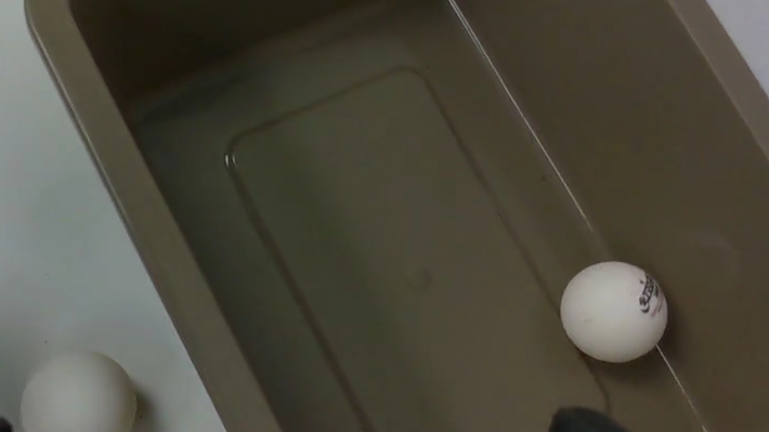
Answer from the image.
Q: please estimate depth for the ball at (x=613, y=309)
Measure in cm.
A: 37.5 cm
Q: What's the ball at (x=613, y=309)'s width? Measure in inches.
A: 1.5 in
